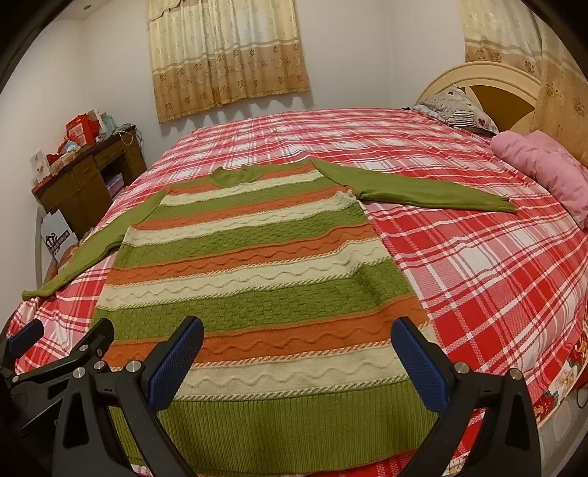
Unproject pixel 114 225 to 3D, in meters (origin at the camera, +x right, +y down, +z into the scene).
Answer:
(-0.374, -0.033, 0.361)

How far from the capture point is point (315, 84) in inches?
71.26

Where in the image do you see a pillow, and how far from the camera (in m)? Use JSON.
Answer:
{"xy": [456, 106], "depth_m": 0.906}

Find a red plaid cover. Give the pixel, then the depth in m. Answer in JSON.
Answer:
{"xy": [478, 264], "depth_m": 0.213}

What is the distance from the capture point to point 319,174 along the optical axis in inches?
16.46

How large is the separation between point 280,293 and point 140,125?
246.7 cm

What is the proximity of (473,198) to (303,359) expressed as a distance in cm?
41.4

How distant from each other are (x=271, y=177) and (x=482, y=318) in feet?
1.39

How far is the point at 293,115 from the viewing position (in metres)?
1.10

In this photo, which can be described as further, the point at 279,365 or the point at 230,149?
the point at 230,149

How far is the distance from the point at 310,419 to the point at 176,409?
0.12m

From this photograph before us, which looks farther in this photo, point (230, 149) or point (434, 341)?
point (230, 149)

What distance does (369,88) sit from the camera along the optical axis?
1861mm

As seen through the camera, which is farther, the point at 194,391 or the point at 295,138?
the point at 295,138

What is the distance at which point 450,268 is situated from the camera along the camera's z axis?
0.22 metres

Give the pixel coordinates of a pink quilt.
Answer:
(544, 165)

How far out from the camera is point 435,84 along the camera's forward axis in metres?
1.21

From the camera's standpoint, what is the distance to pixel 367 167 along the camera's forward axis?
0.47 metres

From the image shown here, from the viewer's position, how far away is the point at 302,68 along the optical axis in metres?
1.65

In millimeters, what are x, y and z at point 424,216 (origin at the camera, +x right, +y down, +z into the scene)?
(197, -36, 299)
